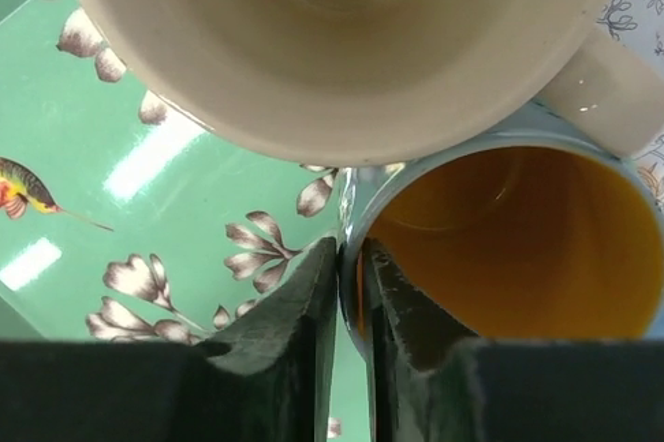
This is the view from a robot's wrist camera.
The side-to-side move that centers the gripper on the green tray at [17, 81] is 14 centimetres left.
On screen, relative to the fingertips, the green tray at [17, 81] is higher.
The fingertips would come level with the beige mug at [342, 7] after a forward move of 10 centimetres.
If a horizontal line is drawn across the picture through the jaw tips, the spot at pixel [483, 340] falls below it.
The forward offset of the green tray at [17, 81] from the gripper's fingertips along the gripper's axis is 10 centimetres.
